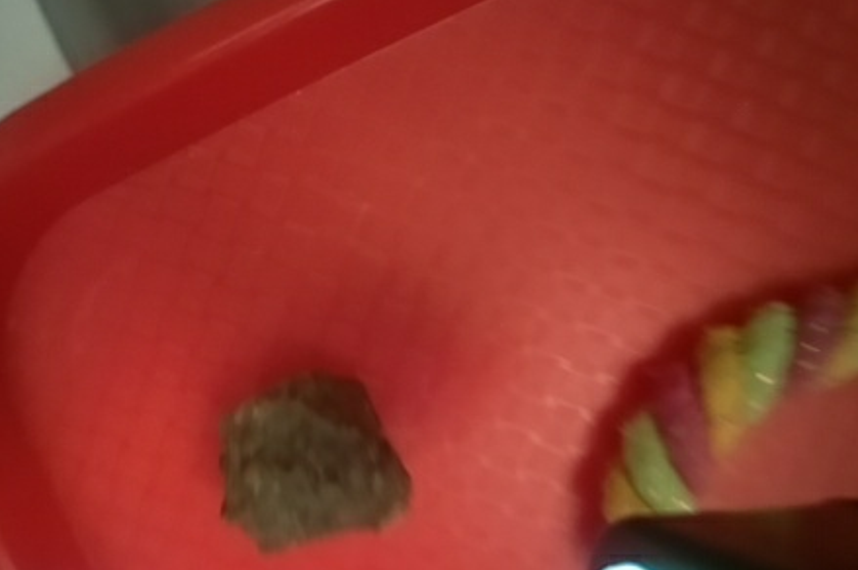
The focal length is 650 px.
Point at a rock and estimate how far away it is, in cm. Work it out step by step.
Position in the image: (313, 461)
Endpoints: (224, 478), (388, 440)
Apparent size = sqrt((388 - 224)^2 + (478 - 440)^2) = 168 px
Physical size ≈ 3.1 cm
Distance = focal length * physical size / apparent size = 650 * 3.1 / 168 = 12.0 cm
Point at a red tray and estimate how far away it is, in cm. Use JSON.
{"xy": [571, 139], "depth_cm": 12.9}
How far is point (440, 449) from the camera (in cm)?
13.7
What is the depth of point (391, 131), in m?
0.130
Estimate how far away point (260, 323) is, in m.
0.136
